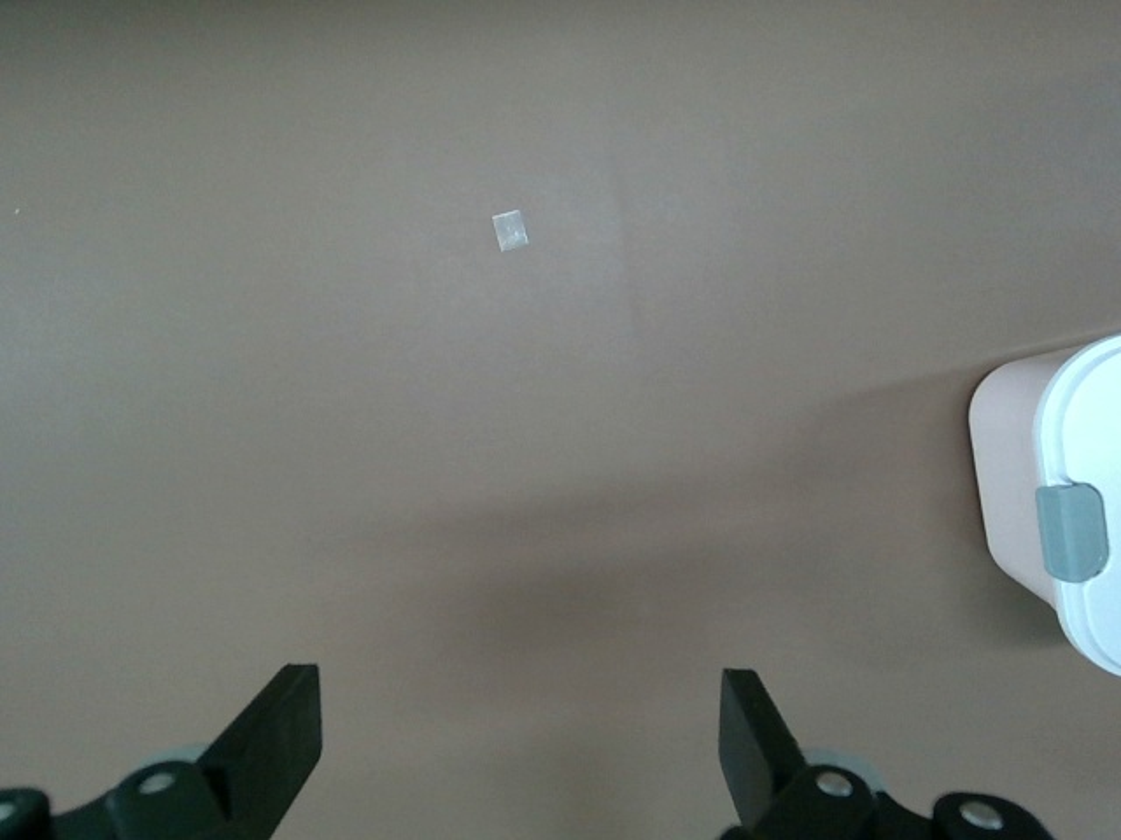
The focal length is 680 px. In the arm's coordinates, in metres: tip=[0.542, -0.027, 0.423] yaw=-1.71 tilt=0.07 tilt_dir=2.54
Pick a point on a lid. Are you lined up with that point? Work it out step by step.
Lid: pixel (1079, 410)
Going straight down, the gripper lands at: (569, 424)
Offset right in the picture ~ 0.334 m
Offset up in the picture ~ 0.027 m
Picture right, in the arm's axes = (cos(yaw), sin(yaw)) = (cos(-1.71), sin(-1.71)) = (-0.139, -0.990)
Picture up, in the arm's axes = (-sin(yaw), cos(yaw)) = (0.990, -0.139)
Move = offset right * picture right + offset up * picture up = 0.334 * (-0.139, -0.990) + 0.027 * (0.990, -0.139) = (-0.020, -0.334) m
Goal = tip + move = (0.542, -0.027) + (-0.020, -0.334) = (0.522, -0.361) m
Length of the move = sqrt((-0.020)**2 + (-0.334)**2) = 0.335 m
Lined up (within 0.02 m)? 0.335 >= 0.02, so no
